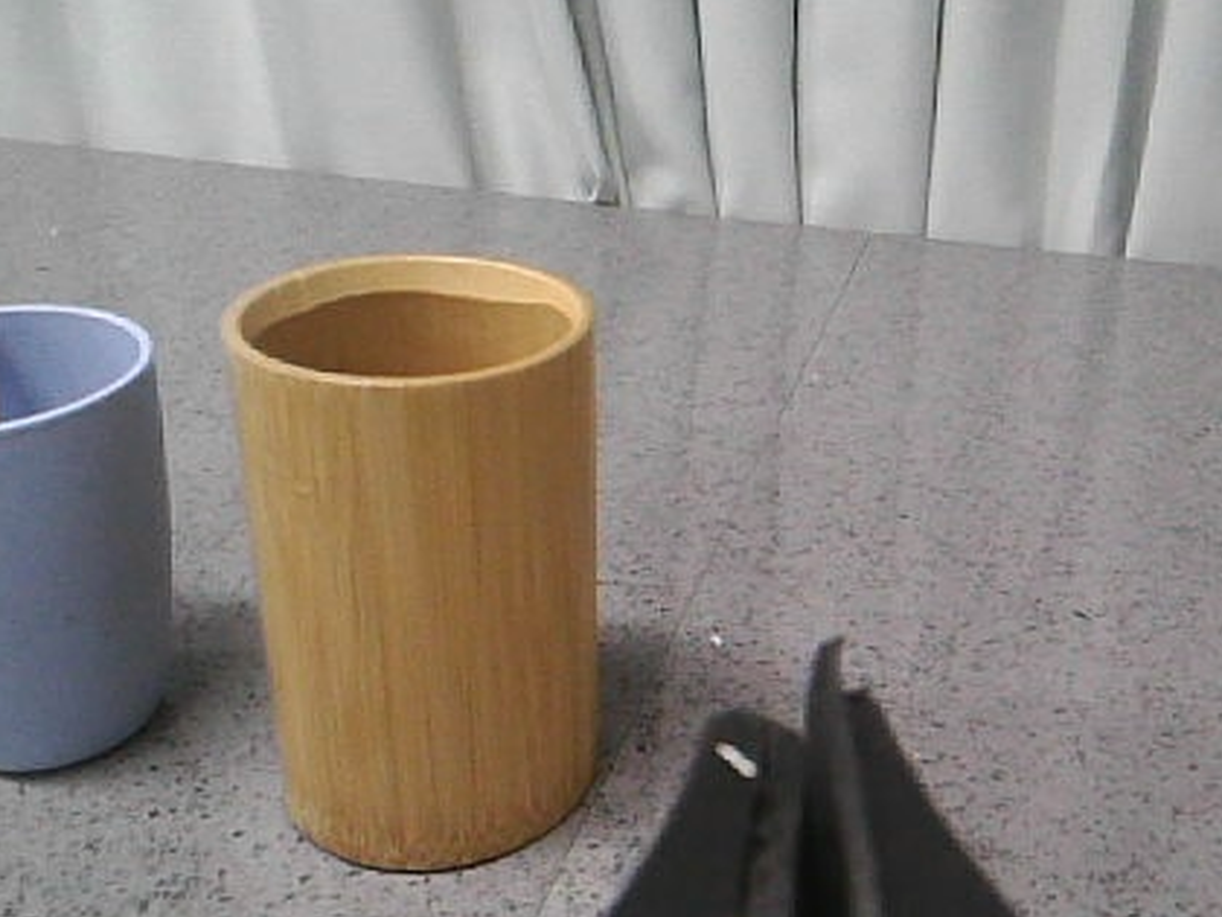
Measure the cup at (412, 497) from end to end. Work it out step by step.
True size ≈ 15.1 cm
Opposite edges: (405, 256), (425, 870)
Size in the image = √((425 - 405)² + (870 - 256)²) = 614 px
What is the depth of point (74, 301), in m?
0.67
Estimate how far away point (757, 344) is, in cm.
65.0
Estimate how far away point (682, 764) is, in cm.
38.9
